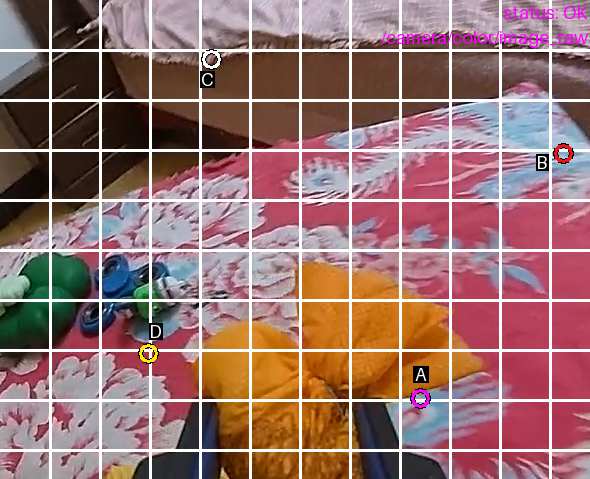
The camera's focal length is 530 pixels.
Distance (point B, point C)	105.5 centimeters
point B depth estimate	32.2 centimeters
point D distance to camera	30.5 centimeters
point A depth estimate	22.5 centimeters
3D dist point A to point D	16.7 centimeters
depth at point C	122.6 centimeters
